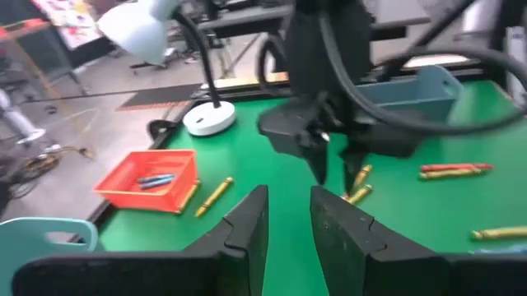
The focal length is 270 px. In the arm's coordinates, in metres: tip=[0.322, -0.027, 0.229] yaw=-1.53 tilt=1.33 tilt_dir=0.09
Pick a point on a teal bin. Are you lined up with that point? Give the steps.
Teal bin: at (26, 243)
Where the gripper would land if it went straight down: below the image
Gap right in the image ~ -0.344 m
Gap up in the image ~ 0.128 m
Image right, in the arm's axes = (cos(yaw), sin(yaw)) = (cos(-1.53), sin(-1.53)) = (0.041, -0.999)
Image up, in the arm's axes = (-sin(yaw), cos(yaw)) = (0.999, 0.041)
Move = gap right * image right + gap up * image up = -0.344 * (0.041, -0.999) + 0.128 * (0.999, 0.041) = (0.114, 0.349) m
New position = tip + move = (0.322, -0.027) + (0.114, 0.349) = (0.436, 0.322) m
Distance to move = sqrt(0.114**2 + 0.349**2) = 0.367 m
Lined up (within 0.02 m)? 0.367 >= 0.02, so no
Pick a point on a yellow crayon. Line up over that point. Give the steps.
Yellow crayon: at (220, 189)
Where the gripper would land if it went straight down: below the image
Gap right in the image ~ -0.130 m
Gap up in the image ~ 0.263 m
Image right, in the arm's axes = (cos(yaw), sin(yaw)) = (cos(-1.53), sin(-1.53)) = (0.041, -0.999)
Image up, in the arm's axes = (-sin(yaw), cos(yaw)) = (0.999, 0.041)
Move = gap right * image right + gap up * image up = -0.130 * (0.041, -0.999) + 0.263 * (0.999, 0.041) = (0.257, 0.141) m
New position = tip + move = (0.322, -0.027) + (0.257, 0.141) = (0.579, 0.114) m
Distance to move = sqrt(0.257**2 + 0.141**2) = 0.293 m
Already lined up (within 0.02 m)? 0.293 >= 0.02, so no
